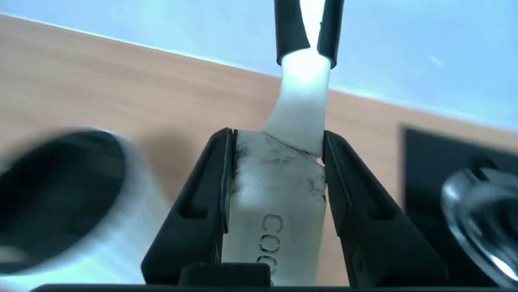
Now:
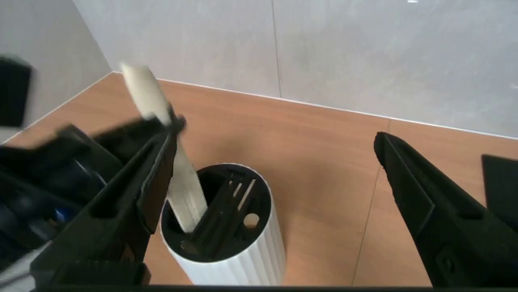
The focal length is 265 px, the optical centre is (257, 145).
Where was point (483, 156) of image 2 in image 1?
[405, 130]
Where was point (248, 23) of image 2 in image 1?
out of view
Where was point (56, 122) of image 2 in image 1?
out of view
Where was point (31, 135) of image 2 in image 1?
out of view
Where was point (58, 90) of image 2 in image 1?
out of view
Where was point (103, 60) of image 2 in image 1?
out of view
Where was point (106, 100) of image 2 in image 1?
out of view
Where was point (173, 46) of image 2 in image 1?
out of view
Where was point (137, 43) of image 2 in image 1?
out of view
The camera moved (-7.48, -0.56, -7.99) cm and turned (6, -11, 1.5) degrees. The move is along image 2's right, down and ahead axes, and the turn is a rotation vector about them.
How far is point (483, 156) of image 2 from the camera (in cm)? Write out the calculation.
In image 1: (405, 130)
Lens distortion: small
Corrected for the turn = (405, 130) rotated by (-6, 11, -1.5) degrees = (480, 153)
Disparity in x = 480 - 483 = -3 px, too small to triangulate
Depth by eye ≈ 60.4 cm
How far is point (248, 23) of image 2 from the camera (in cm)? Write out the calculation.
In image 1: out of view, so can't triangulate
Depth by eye ≈ 72.1 cm
